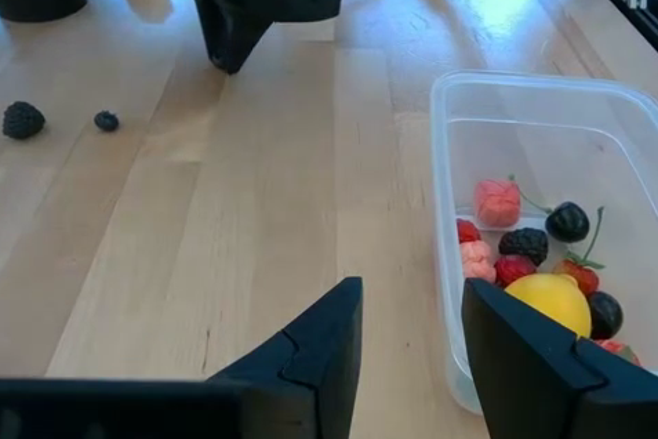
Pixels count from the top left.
To slide the produce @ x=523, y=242 away from the dark bumpy berry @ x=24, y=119, which way do I push it, right or left, from the camera's view? right
Compared with the yellow lemon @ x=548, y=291, which side edge of the frame is the dark bumpy berry farther from, left or right? right
In the unaltered camera image, is the produce to the left or right of the gripper? right
Rotate this image 180 degrees: would the dark bumpy berry then appear higher than the produce? no
Looking through the wrist camera, on which side of the gripper would you find the yellow lemon: right or left? right
